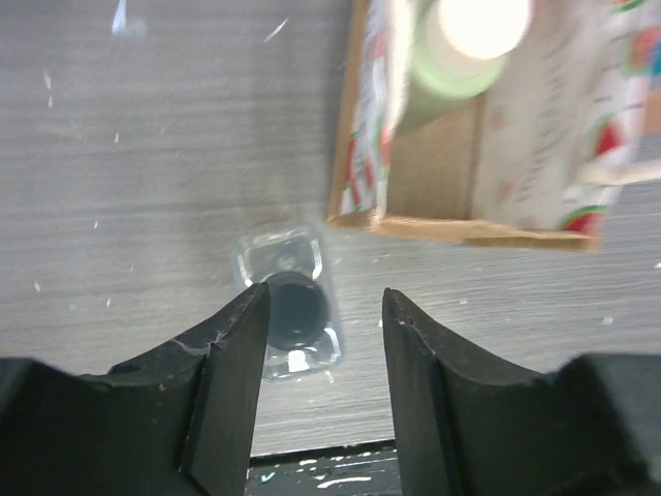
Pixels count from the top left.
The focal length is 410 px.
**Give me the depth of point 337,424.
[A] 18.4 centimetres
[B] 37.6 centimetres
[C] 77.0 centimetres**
[B]

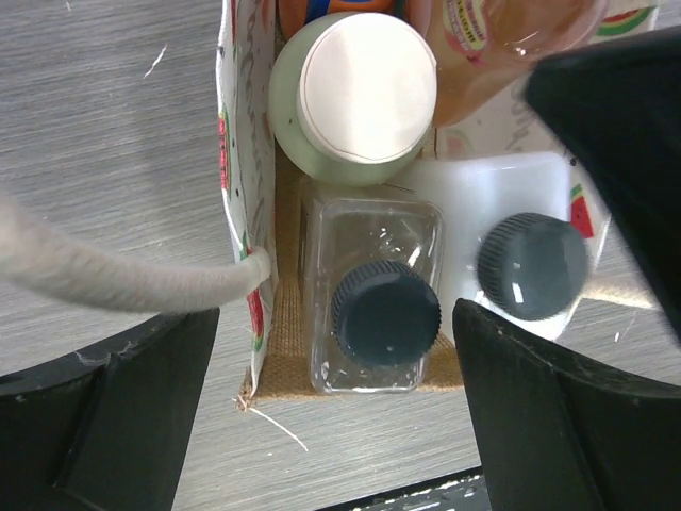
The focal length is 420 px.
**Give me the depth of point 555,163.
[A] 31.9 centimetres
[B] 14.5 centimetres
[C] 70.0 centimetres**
[B]

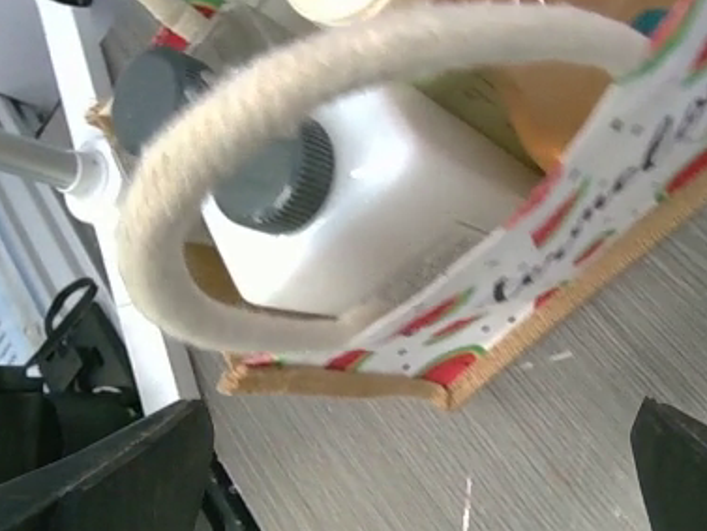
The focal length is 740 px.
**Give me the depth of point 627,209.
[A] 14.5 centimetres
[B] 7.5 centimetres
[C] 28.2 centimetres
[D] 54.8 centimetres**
[C]

